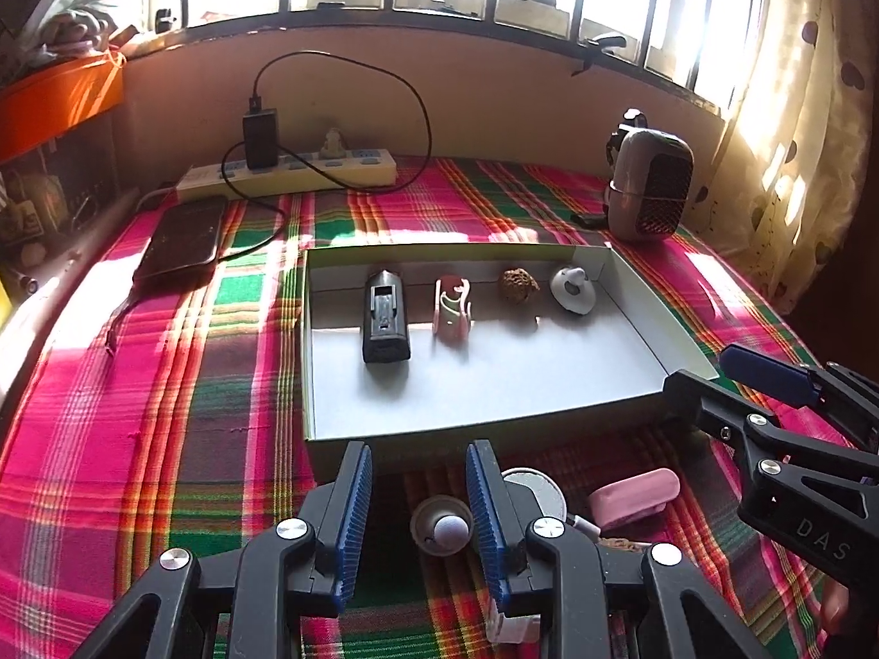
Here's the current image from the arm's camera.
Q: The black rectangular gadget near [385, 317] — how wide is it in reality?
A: about 2.5 cm
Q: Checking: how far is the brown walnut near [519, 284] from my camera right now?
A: about 26.1 cm
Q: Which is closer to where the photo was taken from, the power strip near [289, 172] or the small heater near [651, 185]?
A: the small heater
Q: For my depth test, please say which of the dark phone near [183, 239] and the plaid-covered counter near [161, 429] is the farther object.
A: the dark phone
